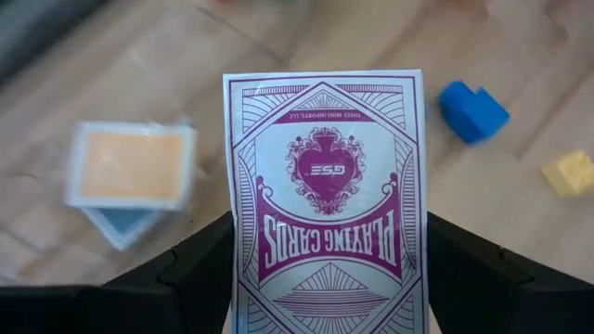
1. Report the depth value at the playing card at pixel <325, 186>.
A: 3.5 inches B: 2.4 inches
A
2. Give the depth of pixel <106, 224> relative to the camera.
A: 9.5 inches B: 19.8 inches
A
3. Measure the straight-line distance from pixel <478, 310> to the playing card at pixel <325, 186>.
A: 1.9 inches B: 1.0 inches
A
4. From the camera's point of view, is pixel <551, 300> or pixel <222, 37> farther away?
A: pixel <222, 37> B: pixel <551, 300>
A
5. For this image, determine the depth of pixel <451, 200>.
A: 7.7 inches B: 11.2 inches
B
